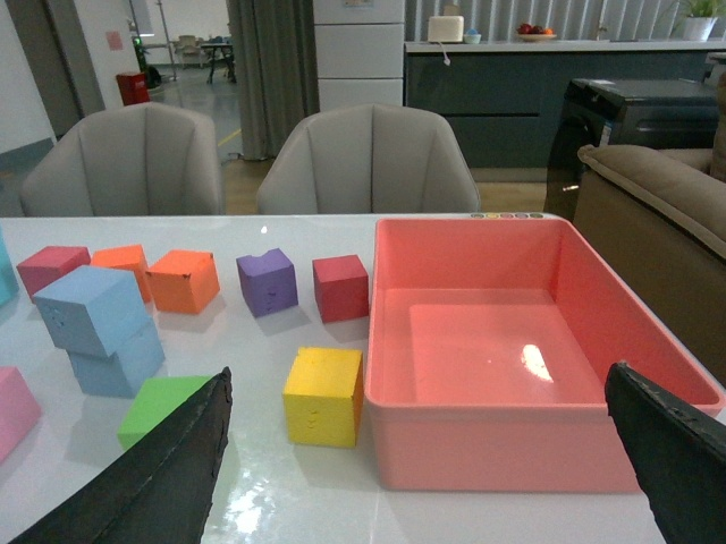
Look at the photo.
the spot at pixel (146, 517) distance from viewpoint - 2.7 inches
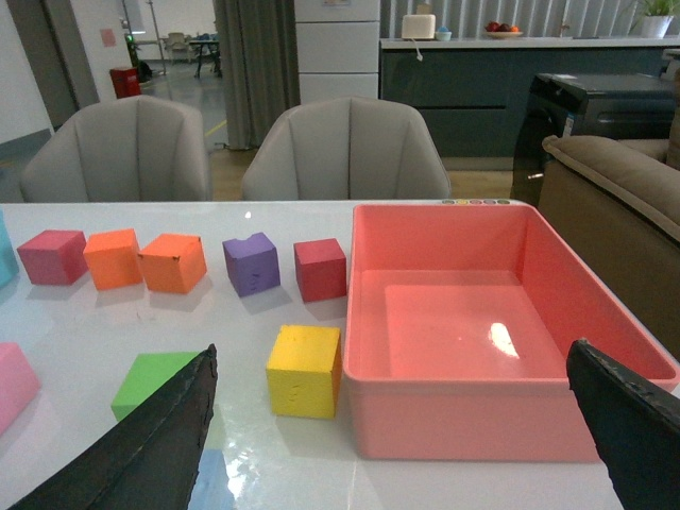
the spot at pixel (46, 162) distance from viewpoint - 39.5 inches
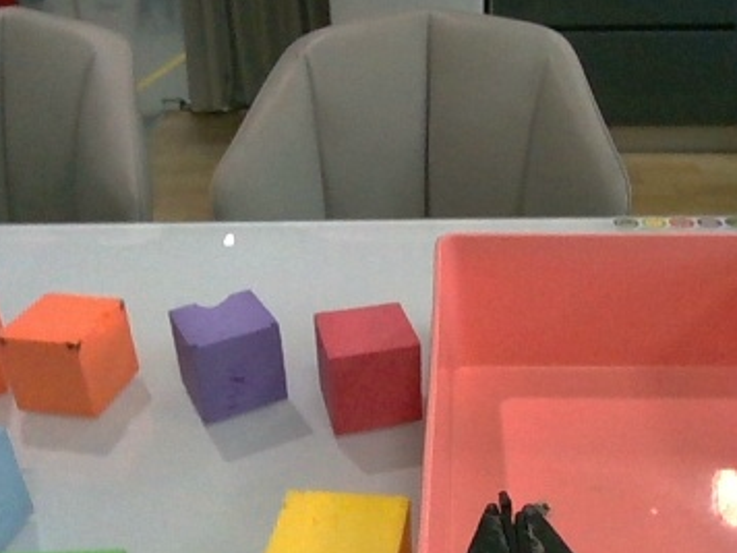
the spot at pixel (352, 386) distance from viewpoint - 20.5 inches
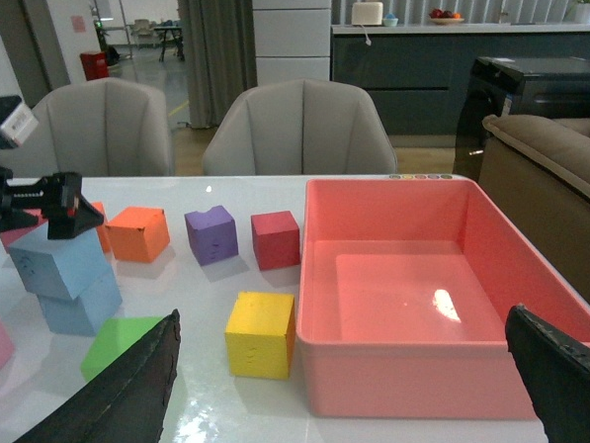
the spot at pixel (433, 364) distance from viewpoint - 12.3 inches
